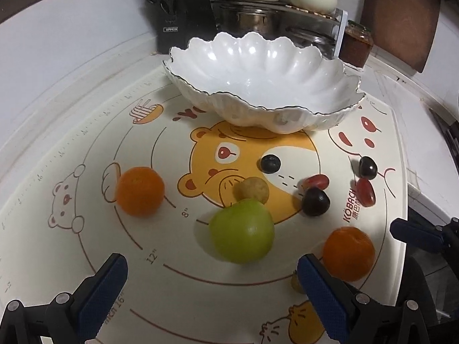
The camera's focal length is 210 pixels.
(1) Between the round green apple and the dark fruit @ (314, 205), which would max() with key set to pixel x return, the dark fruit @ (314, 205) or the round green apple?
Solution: the dark fruit
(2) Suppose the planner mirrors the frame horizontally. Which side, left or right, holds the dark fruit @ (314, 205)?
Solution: left
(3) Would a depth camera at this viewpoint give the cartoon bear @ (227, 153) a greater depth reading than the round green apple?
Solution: yes
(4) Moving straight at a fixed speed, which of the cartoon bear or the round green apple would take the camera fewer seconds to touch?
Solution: the round green apple
